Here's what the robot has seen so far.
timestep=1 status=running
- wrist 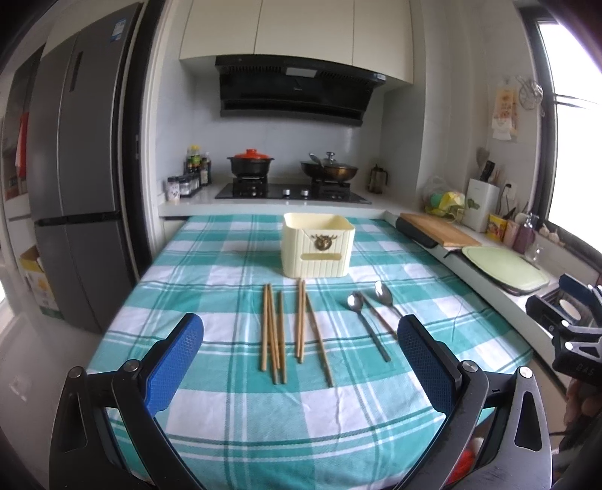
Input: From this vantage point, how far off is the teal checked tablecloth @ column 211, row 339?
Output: 13.8 inches.
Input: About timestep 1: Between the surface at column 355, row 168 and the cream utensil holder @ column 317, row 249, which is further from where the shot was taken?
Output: The surface at column 355, row 168.
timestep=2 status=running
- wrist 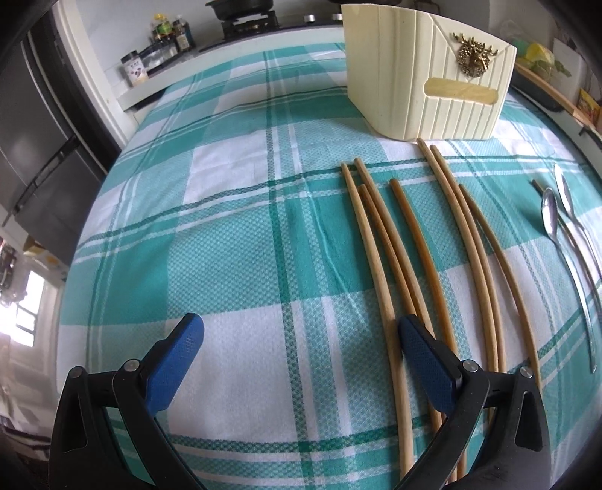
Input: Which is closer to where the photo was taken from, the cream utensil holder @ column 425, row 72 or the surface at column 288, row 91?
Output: The cream utensil holder @ column 425, row 72.
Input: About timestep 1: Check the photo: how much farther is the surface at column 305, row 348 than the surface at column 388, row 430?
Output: 5.6 inches.
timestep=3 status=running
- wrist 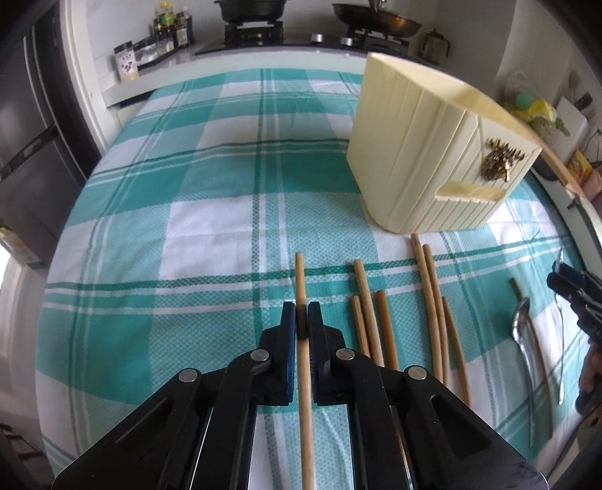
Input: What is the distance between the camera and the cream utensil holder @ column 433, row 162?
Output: 4.9 inches.
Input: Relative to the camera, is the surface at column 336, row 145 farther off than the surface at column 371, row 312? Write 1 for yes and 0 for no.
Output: 1
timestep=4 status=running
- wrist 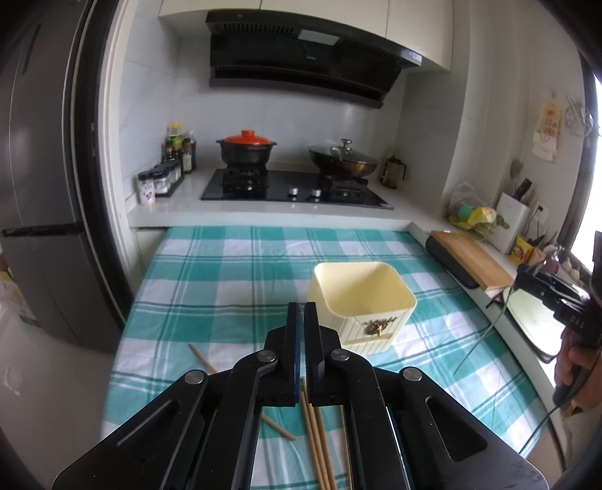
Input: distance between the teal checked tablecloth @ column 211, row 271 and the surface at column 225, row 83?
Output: 34.8 inches.
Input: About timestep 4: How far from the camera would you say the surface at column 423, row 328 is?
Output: 17.9 inches.
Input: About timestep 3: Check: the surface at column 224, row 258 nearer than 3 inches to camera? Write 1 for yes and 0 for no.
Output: 0
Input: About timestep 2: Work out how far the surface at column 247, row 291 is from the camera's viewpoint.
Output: 5.1 inches.
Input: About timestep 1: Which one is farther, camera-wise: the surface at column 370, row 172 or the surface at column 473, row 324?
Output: The surface at column 370, row 172.
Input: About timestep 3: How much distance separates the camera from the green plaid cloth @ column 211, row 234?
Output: 7.2 inches.
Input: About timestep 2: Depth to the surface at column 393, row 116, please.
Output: 6.5 inches.
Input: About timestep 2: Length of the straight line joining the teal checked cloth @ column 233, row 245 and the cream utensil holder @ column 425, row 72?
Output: 7.7 inches.
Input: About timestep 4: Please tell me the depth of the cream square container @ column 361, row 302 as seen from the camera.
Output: 18.4 inches.
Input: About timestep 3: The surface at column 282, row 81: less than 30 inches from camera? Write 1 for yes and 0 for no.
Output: 1
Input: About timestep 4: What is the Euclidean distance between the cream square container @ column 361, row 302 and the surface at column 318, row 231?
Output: 13.3 inches.
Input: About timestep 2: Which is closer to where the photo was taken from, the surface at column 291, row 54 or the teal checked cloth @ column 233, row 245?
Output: The teal checked cloth @ column 233, row 245.
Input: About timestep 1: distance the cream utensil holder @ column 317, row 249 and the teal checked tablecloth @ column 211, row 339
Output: 11.7 inches.
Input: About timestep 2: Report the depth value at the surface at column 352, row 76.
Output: 7.7 inches.
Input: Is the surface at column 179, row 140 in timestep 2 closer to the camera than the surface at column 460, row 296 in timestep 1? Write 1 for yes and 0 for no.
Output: 1
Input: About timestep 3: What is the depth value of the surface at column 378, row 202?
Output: 7.4 inches.
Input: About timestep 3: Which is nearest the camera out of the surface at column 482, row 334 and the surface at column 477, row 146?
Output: The surface at column 477, row 146.
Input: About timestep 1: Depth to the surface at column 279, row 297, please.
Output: 18.9 inches.
